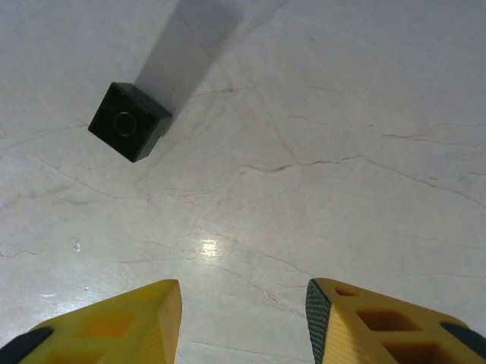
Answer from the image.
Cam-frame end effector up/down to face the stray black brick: Up.
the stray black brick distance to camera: 16.1 cm.
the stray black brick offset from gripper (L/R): Left by 6.2 cm.
